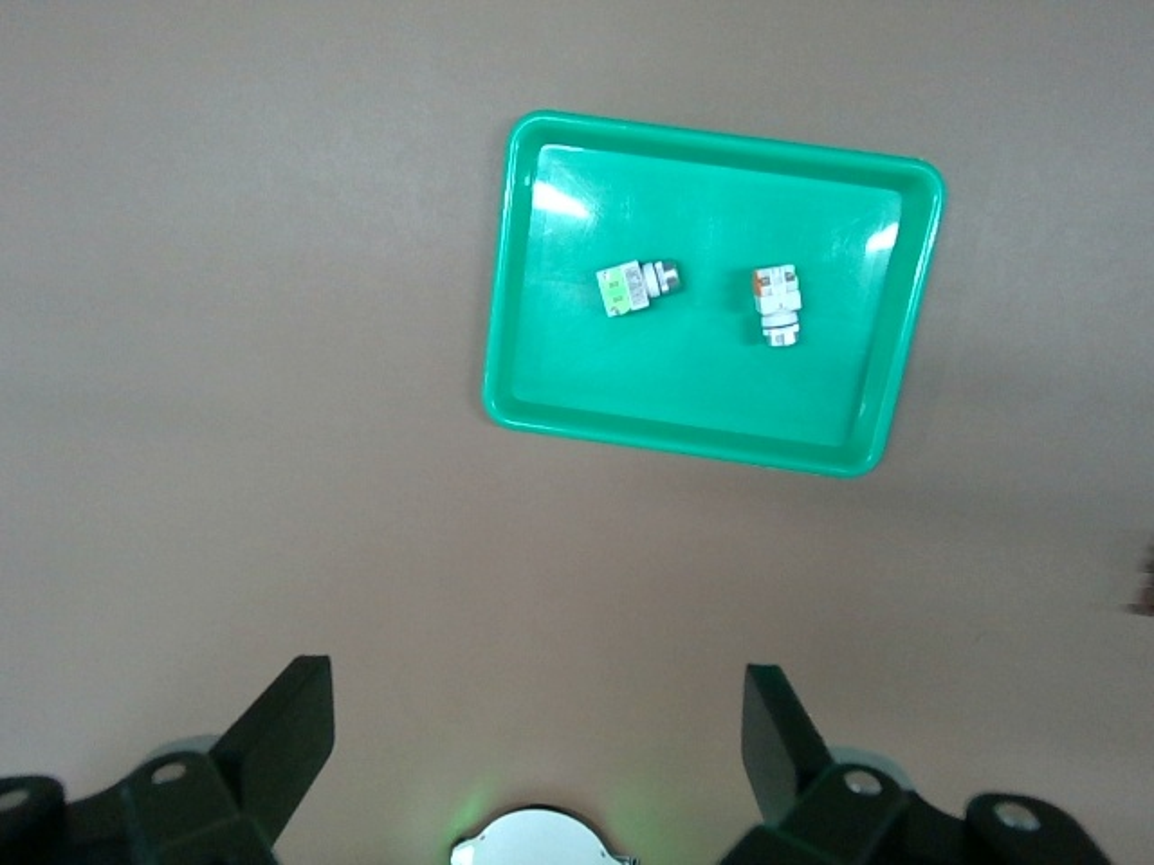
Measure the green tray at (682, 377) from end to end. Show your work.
Physical span ≈ 33.7 cm
Opposite edges: (496, 267), (914, 322)
Span in the image = sqrt((914 - 496)^2 + (322 - 267)^2) = 422 px
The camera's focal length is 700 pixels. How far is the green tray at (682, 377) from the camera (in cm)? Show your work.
Depth = focal length * physical span / span in the image = 700 * 33.7 / 422 = 55.9 cm
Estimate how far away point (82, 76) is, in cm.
56.4
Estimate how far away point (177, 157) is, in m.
0.575
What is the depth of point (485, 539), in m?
0.646
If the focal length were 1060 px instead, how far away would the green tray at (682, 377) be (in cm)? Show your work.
Depth = focal length * physical span / span in the image = 1060 * 33.7 / 422 = 84.6 cm
